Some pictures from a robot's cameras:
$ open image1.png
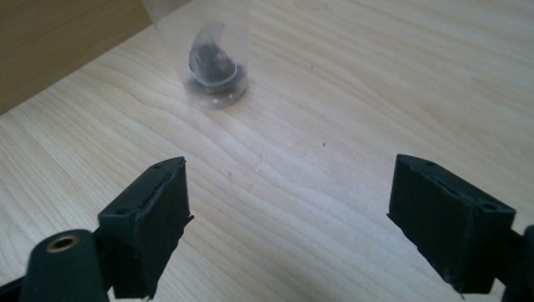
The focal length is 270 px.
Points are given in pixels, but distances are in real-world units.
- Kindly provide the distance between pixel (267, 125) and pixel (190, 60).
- 7 cm
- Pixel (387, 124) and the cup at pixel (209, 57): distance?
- 13 cm
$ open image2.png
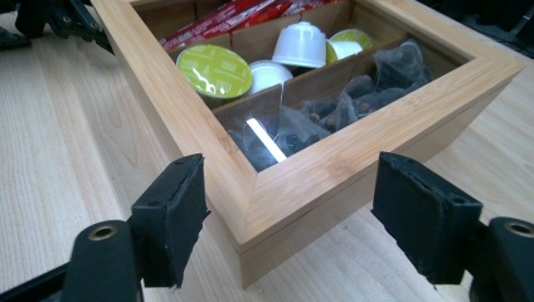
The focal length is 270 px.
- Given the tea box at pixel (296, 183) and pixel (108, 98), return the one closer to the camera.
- the tea box at pixel (296, 183)
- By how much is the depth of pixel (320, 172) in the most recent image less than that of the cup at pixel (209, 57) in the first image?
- 5 cm
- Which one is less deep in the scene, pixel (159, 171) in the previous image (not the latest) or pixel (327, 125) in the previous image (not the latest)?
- pixel (159, 171) in the previous image (not the latest)
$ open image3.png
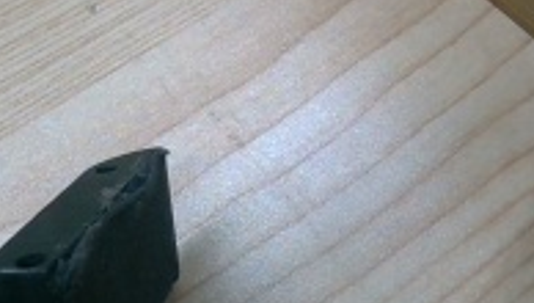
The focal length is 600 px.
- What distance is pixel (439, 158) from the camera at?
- 11 cm
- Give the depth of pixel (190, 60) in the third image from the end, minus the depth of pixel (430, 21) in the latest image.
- 5 cm
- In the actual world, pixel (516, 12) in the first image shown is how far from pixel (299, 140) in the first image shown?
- 27 cm
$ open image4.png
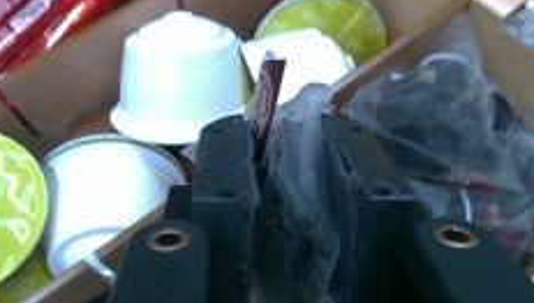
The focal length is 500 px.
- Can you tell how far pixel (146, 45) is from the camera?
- 16 cm
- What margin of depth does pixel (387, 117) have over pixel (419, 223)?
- 7 cm
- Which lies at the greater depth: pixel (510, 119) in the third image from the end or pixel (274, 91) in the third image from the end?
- pixel (510, 119) in the third image from the end
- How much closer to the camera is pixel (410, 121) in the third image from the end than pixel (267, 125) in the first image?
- 5 cm
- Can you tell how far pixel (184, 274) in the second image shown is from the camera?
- 17 cm
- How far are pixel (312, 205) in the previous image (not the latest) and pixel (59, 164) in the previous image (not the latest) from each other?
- 5 cm
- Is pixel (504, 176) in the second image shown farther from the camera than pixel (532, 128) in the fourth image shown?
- yes
